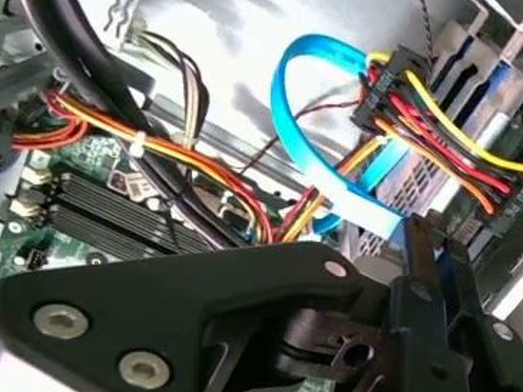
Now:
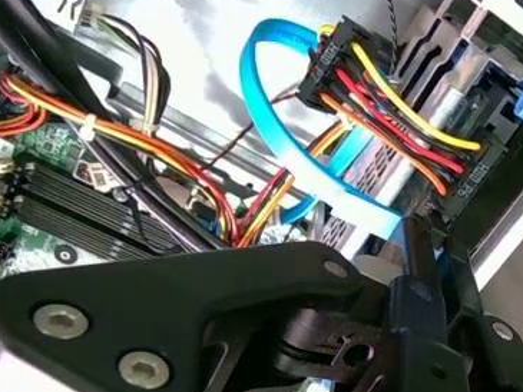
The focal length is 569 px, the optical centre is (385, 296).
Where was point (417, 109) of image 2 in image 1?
[462, 129]
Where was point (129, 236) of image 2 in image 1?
[160, 244]
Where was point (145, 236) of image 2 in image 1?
[178, 245]
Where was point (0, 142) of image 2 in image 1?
[37, 153]
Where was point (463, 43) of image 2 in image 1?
[502, 65]
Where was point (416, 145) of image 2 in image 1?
[463, 165]
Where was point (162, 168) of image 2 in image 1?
[195, 178]
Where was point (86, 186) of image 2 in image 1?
[121, 196]
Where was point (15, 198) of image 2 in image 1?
[50, 207]
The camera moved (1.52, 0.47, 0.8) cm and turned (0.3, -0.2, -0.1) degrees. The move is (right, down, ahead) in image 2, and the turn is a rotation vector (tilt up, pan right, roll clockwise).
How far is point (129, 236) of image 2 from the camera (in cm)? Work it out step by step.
Same point in image 1: (160, 244)
Lens distortion: small
Without the rotation = (160, 244) rotated by (-0.3, 0.2, 0.1) degrees = (162, 247)
Parallax in x = 162 - 129 = 33 px
Pixels from centre = 162 - 385 = -223 px
Depth = (focal length × move right - pixels from centre × move ahead) / parallax = (569 × 1.52 - (-223) × 0.8) / 33 = (864.88 - (-178.4)) / 33 = 1043.28 / 33 = 31.6 cm
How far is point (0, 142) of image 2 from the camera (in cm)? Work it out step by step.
Same point in image 1: (37, 153)
Lens distortion: too large to triangulate
Depth ≈ 28.1 cm
